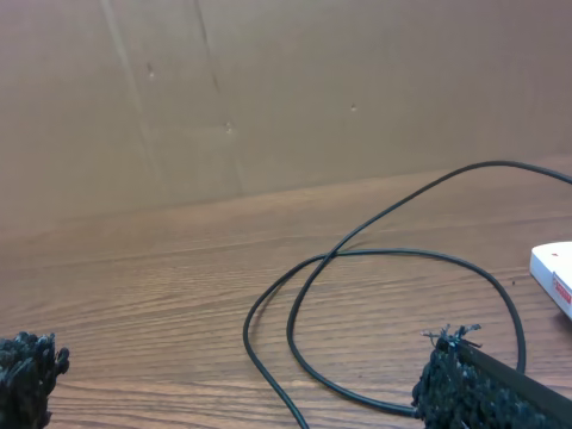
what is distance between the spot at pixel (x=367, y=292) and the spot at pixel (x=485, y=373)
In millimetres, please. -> 312 mm
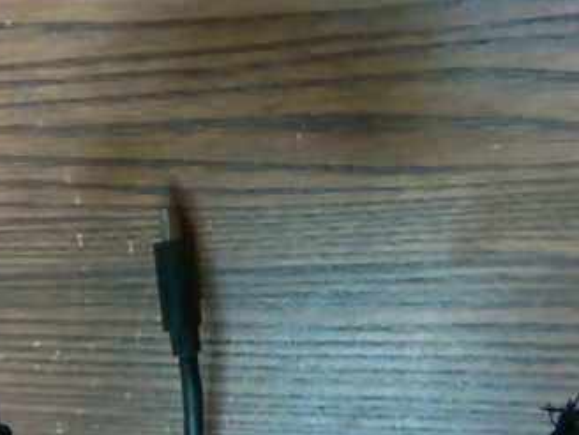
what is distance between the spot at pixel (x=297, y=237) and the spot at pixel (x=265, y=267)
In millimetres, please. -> 11 mm
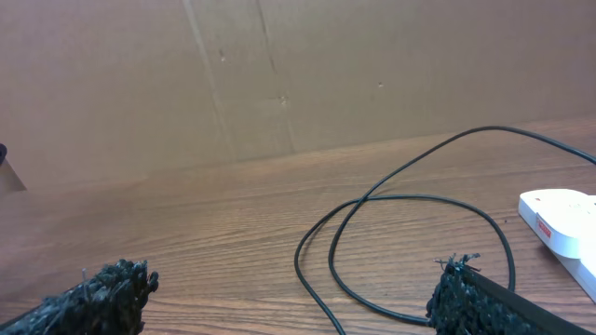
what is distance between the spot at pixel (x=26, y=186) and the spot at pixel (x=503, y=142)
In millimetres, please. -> 1187 mm
